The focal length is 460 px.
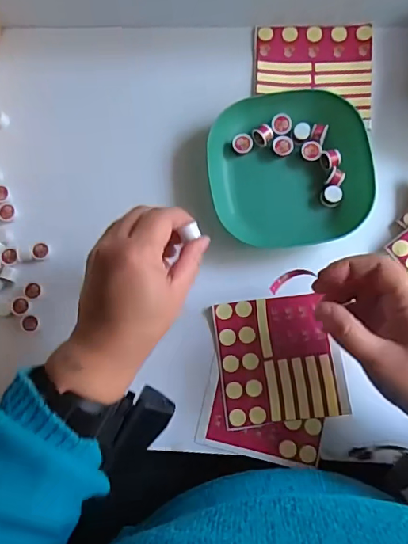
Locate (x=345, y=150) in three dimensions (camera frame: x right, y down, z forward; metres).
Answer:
(0.125, -0.107, 0.417)

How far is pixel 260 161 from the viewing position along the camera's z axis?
428mm

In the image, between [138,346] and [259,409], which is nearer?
[138,346]

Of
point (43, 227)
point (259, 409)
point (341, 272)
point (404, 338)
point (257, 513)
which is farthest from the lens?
point (43, 227)

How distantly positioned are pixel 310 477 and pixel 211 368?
0.381ft

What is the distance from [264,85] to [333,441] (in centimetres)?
32.5

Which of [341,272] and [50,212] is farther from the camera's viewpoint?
[50,212]

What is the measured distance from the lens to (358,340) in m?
0.298

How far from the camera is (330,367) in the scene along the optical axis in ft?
1.278

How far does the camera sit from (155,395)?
0.335m

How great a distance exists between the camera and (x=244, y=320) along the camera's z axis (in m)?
0.402

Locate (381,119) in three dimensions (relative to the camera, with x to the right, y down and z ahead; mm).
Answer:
(161, -138, 433)

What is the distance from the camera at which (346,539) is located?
0.232m

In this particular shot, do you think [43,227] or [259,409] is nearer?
[259,409]

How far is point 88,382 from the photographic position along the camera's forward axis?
0.291 metres

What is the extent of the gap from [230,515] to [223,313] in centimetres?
17.3

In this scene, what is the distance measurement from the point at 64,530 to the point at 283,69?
0.424 m

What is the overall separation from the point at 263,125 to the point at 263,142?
15 mm

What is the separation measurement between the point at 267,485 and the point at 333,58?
0.379 meters

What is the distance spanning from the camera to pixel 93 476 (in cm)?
30.6

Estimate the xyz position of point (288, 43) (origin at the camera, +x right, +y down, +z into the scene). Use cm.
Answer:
(7.9, -21.3, 44.8)

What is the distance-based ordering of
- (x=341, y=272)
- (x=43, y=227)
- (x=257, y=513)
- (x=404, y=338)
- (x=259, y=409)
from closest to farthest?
(x=257, y=513)
(x=404, y=338)
(x=341, y=272)
(x=259, y=409)
(x=43, y=227)

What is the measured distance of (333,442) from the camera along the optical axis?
1.255ft
